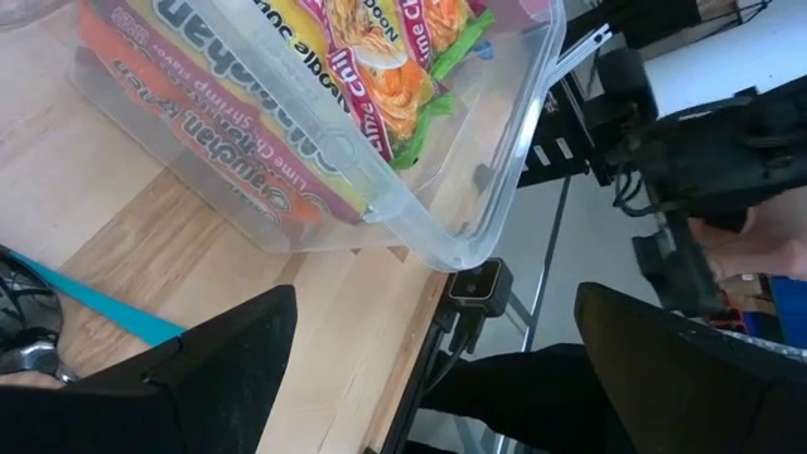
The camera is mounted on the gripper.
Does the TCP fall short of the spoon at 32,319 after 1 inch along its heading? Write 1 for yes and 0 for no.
1
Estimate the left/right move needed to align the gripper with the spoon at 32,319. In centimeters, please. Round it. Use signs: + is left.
16
